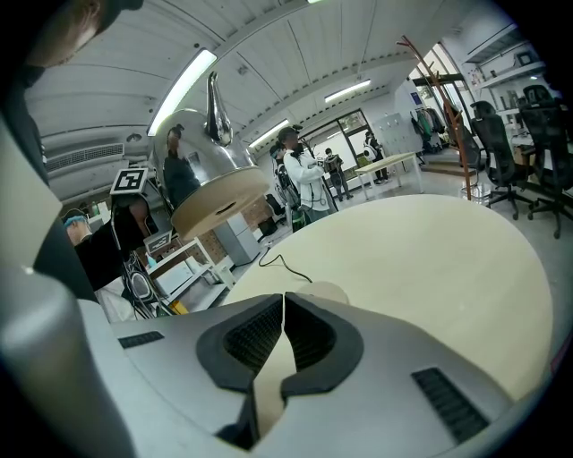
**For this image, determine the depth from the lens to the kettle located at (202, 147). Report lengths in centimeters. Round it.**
Depth: 13 centimeters.

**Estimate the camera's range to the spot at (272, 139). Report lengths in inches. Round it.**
Around 174 inches.

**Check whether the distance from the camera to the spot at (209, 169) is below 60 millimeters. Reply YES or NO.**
NO

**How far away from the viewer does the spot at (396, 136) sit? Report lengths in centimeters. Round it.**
Roughly 301 centimeters from the viewpoint.

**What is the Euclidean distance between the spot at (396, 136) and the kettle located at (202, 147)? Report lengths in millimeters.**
~5272 millimeters

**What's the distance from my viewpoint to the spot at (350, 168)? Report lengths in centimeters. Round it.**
Roughly 433 centimeters from the viewpoint.

